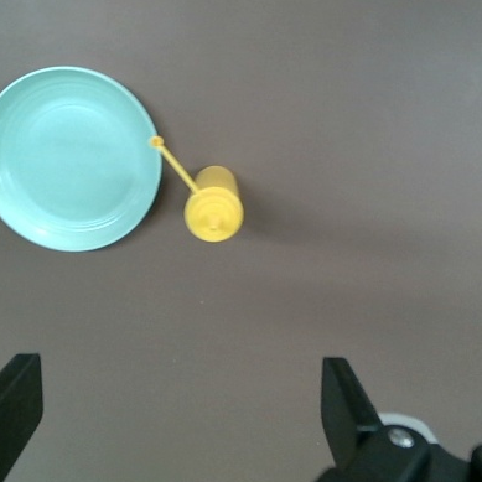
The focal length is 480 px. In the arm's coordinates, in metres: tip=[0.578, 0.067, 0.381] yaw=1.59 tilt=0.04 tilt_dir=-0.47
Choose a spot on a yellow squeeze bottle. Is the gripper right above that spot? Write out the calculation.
Yellow squeeze bottle: at (212, 210)
Spot straight below the gripper: (206, 223)
Offset right in the image ≈ 0.005 m
Offset up in the image ≈ 0.011 m
Image right, in the arm's axes = (cos(yaw), sin(yaw)) = (cos(1.59), sin(1.59)) = (-0.019, 1.000)
Image up, in the arm's axes = (-sin(yaw), cos(yaw)) = (-1.000, -0.019)
Move = offset right × image right + offset up × image up = 0.005 × (-0.019, 1.000) + 0.011 × (-1.000, -0.019) = (-0.011, 0.005) m
New position = tip + move = (0.578, 0.067) + (-0.011, 0.005) = (0.567, 0.072) m
Distance to move = √((-0.011)² + 0.005²) = 0.012 m
Lined up (within 0.02 m)? 0.012 < 0.02, so yes
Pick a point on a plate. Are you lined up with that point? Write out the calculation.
Plate: at (70, 169)
Spot straight below the gripper: (206, 223)
Offset right in the image ≈ -0.155 m
Offset up in the image ≈ 0.032 m
Image right, in the arm's axes = (cos(yaw), sin(yaw)) = (cos(1.59), sin(1.59)) = (-0.019, 1.000)
Image up, in the arm's axes = (-sin(yaw), cos(yaw)) = (-1.000, -0.019)
Move = offset right × image right + offset up × image up = -0.155 × (-0.019, 1.000) + 0.032 × (-1.000, -0.019) = (-0.029, -0.156) m
New position = tip + move = (0.578, 0.067) + (-0.029, -0.156) = (0.549, -0.089) m
Distance to move = √((-0.029)² + (-0.156)²) = 0.159 m
Lined up (within 0.02 m)? 0.159 ≥ 0.02, so no
